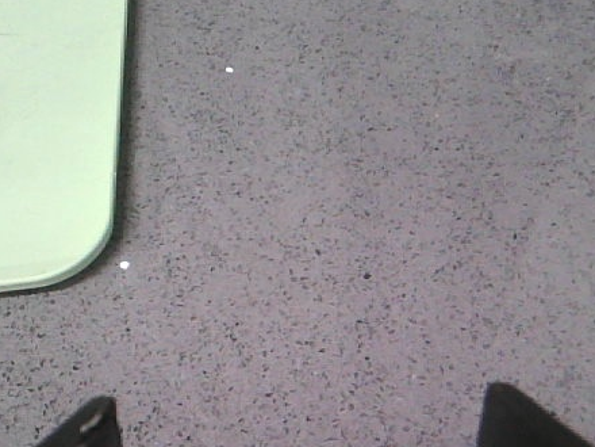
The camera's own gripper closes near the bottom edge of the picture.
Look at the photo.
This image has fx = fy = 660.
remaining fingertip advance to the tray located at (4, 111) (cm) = 30
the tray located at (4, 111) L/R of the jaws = left
